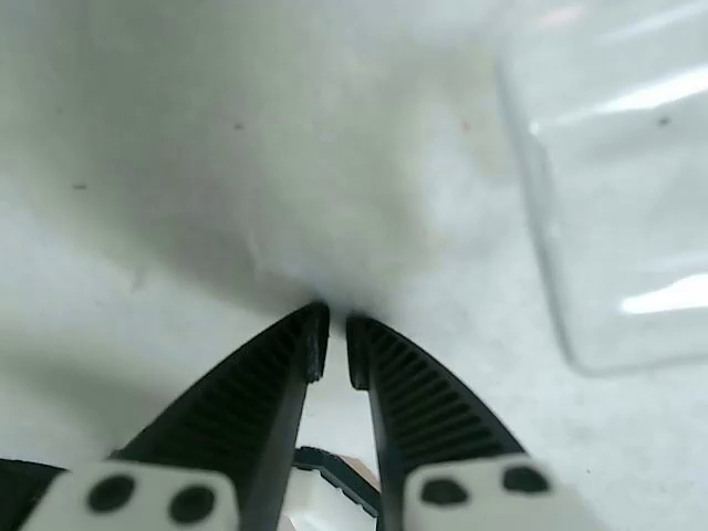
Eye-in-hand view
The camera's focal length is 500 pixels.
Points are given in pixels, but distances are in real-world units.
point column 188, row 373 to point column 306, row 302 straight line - 58 mm
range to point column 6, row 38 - 93 mm
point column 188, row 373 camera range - 164 mm
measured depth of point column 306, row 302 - 133 mm
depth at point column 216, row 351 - 153 mm
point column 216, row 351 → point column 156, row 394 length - 40 mm
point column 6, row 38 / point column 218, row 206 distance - 50 mm
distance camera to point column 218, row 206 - 114 mm
